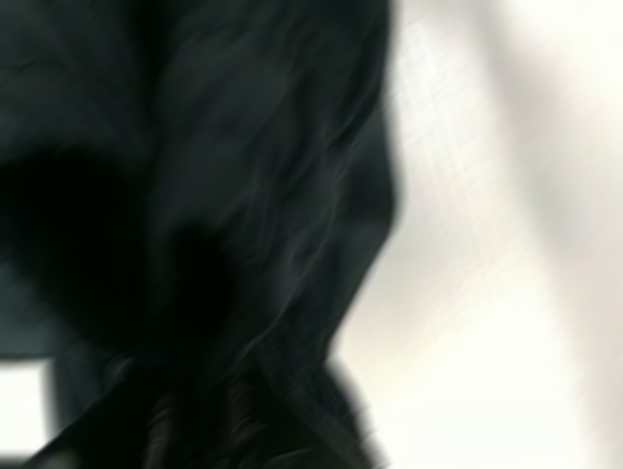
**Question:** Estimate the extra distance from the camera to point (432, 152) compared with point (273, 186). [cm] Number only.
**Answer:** 23.5

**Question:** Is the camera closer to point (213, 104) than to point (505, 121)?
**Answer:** yes

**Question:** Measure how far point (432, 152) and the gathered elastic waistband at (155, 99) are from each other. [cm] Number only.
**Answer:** 24.3

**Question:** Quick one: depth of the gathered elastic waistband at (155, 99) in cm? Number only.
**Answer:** 12.9

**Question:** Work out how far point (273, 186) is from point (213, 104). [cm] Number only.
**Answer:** 1.5

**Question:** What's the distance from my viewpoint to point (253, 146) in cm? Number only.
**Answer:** 12.1

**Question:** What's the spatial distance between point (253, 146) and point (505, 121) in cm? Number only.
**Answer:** 24.2

